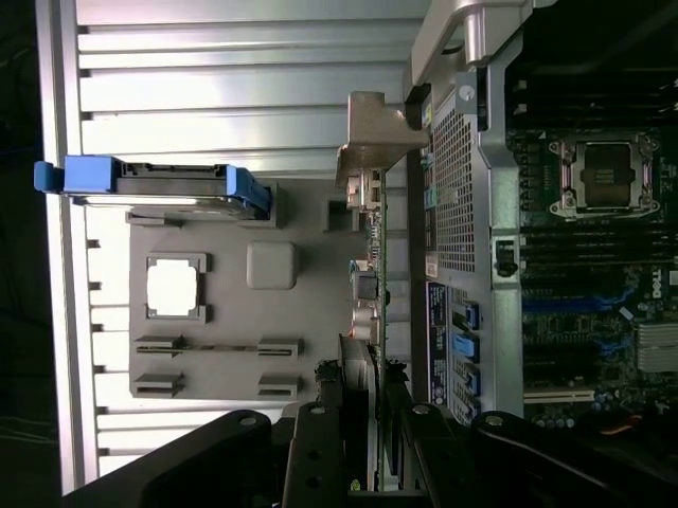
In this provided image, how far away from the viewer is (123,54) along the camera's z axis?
0.388 m

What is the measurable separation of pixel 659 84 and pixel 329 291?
35.1 cm

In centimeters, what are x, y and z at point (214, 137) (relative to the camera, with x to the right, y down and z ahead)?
(-11.6, -11.5, 39.0)

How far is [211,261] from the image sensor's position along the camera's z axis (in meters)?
0.387

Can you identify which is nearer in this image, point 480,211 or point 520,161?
point 480,211

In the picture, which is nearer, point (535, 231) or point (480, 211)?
point (480, 211)

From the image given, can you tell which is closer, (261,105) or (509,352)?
(509,352)

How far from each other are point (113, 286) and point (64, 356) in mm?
83

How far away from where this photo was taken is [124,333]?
0.394 metres

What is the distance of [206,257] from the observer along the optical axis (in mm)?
376

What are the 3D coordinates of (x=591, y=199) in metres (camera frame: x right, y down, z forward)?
(0.230, -0.054, 0.374)

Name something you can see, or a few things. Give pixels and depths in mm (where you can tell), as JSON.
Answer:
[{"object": "stand", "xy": [271, 318], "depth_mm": 389}, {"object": "gpu", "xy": [373, 275]}, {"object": "case wall", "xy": [498, 212], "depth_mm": 226}]

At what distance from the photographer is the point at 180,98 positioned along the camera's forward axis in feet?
1.277

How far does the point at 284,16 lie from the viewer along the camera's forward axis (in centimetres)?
38.6

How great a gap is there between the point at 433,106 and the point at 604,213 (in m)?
0.188

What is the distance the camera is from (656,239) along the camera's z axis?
377 mm

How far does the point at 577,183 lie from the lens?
373 mm

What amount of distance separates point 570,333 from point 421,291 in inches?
5.65
